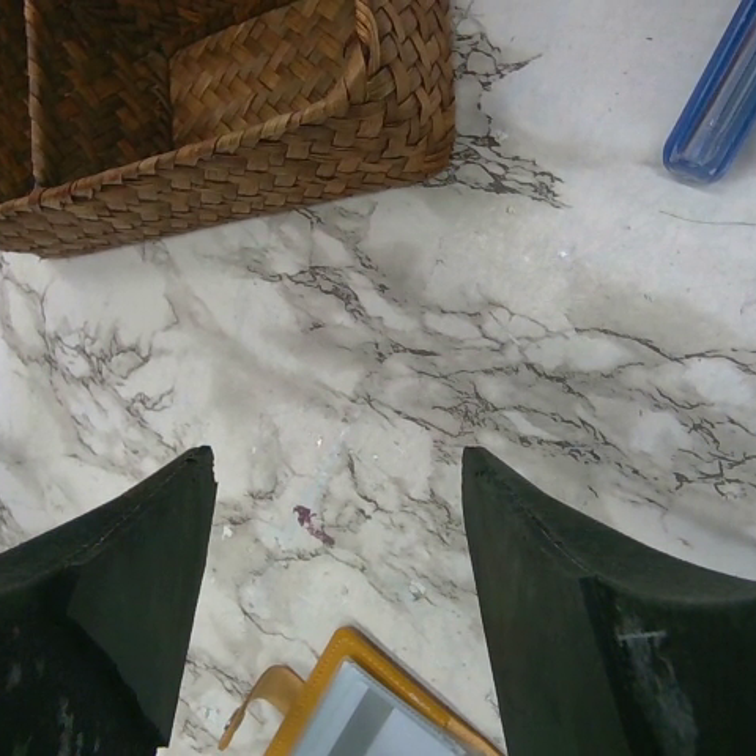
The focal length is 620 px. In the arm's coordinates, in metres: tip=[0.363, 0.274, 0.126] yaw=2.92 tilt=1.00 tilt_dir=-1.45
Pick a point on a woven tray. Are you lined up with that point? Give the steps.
Woven tray: at (65, 126)
Spot straight below the gripper: (473, 440)
Gap right in the image ≈ -0.152 m
Gap up in the image ≈ 0.135 m
Image right, in the arm's axes = (cos(yaw), sin(yaw)) = (cos(2.92), sin(2.92)) = (-0.976, 0.220)
Image up, in the arm's axes = (-sin(yaw), cos(yaw)) = (-0.220, -0.976)
Move = gap right · image right + gap up · image up = -0.152 · (-0.976, 0.220) + 0.135 · (-0.220, -0.976) = (0.119, -0.165) m
Goal = tip + move = (0.363, 0.274) + (0.119, -0.165) = (0.482, 0.109) m
Length of the move = √(0.119² + (-0.165)²) = 0.203 m
Lined up (within 0.02 m)? 0.203 ≥ 0.02, so no
